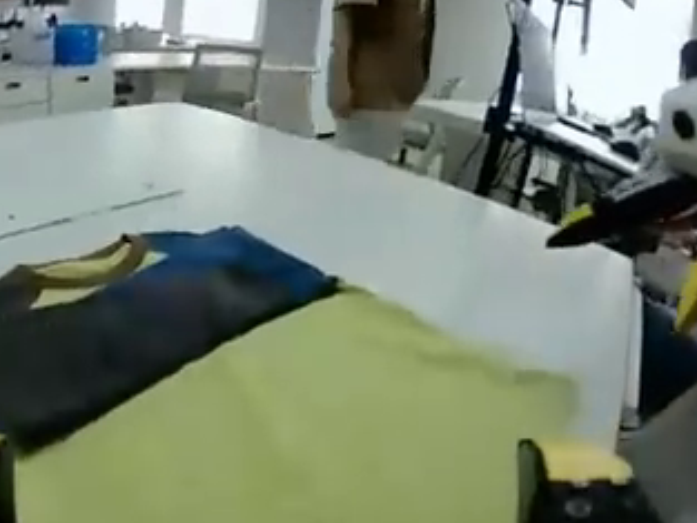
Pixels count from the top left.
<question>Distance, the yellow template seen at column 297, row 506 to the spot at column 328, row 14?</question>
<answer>471.3 centimetres</answer>
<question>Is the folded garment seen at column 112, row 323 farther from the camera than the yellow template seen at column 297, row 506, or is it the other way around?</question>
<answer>The folded garment</answer>
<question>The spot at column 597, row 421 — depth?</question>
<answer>33.4 centimetres</answer>
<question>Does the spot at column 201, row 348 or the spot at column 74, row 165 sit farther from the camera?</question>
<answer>The spot at column 74, row 165</answer>
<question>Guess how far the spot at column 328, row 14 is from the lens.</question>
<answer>419.0 centimetres</answer>
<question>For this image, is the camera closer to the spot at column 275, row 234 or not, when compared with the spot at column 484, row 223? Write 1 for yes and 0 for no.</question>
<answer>1</answer>
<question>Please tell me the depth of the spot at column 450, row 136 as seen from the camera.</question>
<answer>249.9 centimetres</answer>
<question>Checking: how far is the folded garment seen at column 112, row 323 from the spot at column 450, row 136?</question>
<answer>241.7 centimetres</answer>
